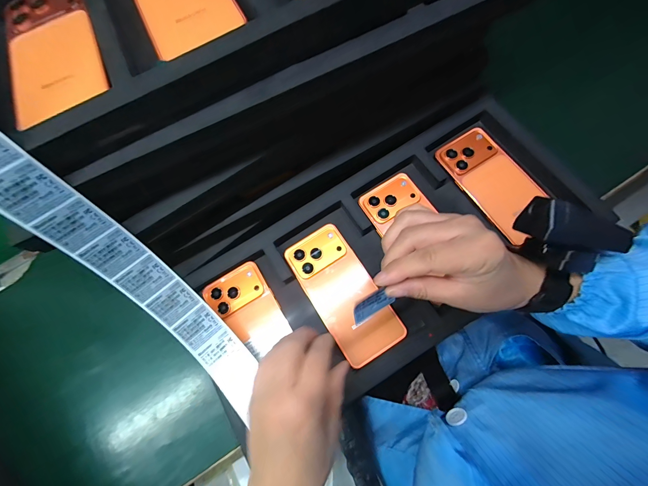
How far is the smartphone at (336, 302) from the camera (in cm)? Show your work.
Opposite edges: (304, 237), (382, 354)
Actual span parallel to the image plane ≈ 16.7 cm
Span in the image = √((382 − 304)² + (354 − 237)²) = 141 px
Focal length ≈ 280 px
Distance = focal length × actual span / span in the image = 280 × 16.7 / 141 = 33.2 cm
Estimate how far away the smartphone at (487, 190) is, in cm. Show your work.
Opposite edges: (441, 147), (526, 237)
Actual span parallel to the image plane ≈ 15.9 cm
Span in the image = √((526 − 441)² + (237 − 147)²) = 124 px
Distance = focal length × actual span / span in the image = 280 × 15.9 / 124 = 35.9 cm
